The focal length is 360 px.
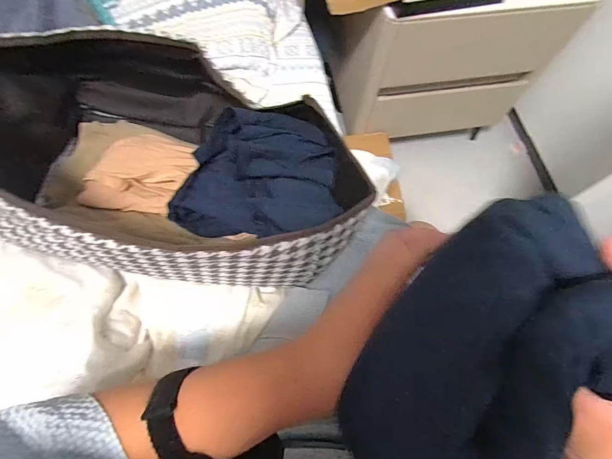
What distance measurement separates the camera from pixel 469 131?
127.2 cm

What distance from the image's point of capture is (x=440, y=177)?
134.6cm

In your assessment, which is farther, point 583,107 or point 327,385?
point 583,107

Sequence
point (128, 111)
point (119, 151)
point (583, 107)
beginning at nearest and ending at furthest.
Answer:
1. point (119, 151)
2. point (128, 111)
3. point (583, 107)

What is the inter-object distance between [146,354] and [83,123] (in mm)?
351

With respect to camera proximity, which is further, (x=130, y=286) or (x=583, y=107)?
(x=583, y=107)

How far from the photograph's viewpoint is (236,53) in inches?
25.22

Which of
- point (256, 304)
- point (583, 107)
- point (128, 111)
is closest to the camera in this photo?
point (256, 304)

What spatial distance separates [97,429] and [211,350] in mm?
193

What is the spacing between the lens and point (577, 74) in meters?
1.07

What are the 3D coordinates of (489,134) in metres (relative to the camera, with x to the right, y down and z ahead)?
(0.647, -0.335, 1.259)

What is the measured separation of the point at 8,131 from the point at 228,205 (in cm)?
30.9

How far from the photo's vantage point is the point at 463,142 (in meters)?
1.29

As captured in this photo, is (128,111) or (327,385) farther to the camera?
(128,111)

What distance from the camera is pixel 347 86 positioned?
1.04 meters

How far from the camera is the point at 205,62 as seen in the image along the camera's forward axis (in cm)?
49.5

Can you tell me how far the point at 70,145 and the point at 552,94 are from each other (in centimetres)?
131.5

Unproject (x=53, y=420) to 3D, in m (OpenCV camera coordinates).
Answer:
(-0.158, 0.120, 0.224)

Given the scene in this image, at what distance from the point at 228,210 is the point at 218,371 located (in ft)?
0.79

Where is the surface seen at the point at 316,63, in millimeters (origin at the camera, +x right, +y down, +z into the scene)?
(21, -331, 714)

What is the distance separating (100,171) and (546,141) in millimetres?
1296

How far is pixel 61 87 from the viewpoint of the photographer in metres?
0.53

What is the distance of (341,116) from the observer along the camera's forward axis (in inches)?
45.75
